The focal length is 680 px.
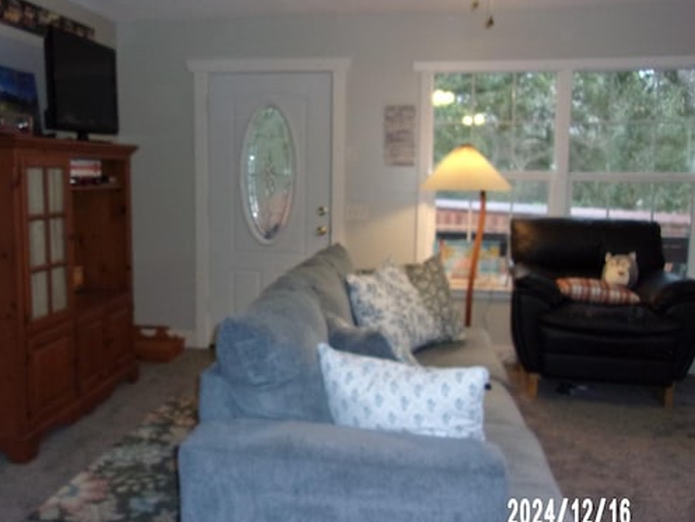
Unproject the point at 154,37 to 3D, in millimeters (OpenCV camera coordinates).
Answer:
(-1352, -1567, 4709)

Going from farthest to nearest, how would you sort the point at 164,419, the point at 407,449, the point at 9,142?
the point at 164,419
the point at 9,142
the point at 407,449

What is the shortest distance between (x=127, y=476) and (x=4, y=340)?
81 cm

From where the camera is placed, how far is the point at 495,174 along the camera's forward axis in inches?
159

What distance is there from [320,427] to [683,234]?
12.2ft

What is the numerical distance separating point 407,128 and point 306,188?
0.80m

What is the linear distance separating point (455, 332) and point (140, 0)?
2.76 m

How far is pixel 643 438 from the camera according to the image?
11.2ft

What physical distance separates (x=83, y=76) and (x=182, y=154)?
114 centimetres

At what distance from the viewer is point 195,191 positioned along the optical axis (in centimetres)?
480

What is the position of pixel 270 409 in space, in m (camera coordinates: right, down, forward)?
(-0.21, 0.40, 1.84)

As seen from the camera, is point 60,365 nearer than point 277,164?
Yes

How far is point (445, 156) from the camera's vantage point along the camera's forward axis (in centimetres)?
470

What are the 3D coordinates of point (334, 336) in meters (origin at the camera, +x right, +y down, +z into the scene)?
(-0.04, 0.25, 2.24)

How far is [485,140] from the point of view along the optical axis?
4648 mm

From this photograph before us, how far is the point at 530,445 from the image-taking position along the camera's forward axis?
2188 mm

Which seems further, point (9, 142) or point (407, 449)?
point (9, 142)

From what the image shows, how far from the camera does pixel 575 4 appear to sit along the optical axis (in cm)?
432

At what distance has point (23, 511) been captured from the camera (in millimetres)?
2579

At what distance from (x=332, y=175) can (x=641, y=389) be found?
2345 millimetres

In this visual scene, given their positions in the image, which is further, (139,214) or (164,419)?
(139,214)

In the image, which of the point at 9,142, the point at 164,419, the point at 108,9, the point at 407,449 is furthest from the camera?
the point at 108,9

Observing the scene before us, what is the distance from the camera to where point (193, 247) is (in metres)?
4.87
